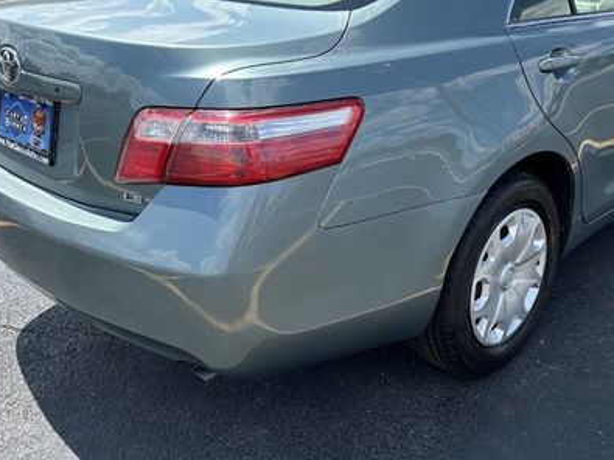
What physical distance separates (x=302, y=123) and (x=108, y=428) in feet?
4.22

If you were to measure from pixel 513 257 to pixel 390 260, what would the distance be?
704 mm

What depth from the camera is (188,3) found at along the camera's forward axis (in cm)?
245

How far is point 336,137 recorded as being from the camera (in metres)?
1.94

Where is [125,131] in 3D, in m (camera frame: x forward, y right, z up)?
(2.00, -0.46, 0.25)

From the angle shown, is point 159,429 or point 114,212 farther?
point 159,429

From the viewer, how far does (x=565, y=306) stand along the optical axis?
10.4 ft

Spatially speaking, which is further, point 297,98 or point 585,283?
point 585,283

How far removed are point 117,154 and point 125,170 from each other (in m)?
0.05

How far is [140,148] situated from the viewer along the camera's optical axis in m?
1.97

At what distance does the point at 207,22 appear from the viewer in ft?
7.20

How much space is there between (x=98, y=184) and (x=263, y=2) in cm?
80

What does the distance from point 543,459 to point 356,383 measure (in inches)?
27.7

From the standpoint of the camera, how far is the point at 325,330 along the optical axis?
2113 mm

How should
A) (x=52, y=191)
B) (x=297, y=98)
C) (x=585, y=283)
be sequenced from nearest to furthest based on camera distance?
(x=297, y=98) → (x=52, y=191) → (x=585, y=283)

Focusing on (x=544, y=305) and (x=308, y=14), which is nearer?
(x=308, y=14)

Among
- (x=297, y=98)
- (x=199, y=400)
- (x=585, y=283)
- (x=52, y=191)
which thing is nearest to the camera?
(x=297, y=98)

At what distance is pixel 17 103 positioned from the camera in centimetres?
235

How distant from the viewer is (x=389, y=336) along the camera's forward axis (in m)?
2.31

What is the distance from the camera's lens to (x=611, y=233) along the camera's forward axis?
12.5 feet

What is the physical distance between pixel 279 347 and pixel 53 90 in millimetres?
941

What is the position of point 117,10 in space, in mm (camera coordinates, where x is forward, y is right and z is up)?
(2418, -591, 690)

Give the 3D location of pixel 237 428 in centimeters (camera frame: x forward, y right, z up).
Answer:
(254, -22, -65)
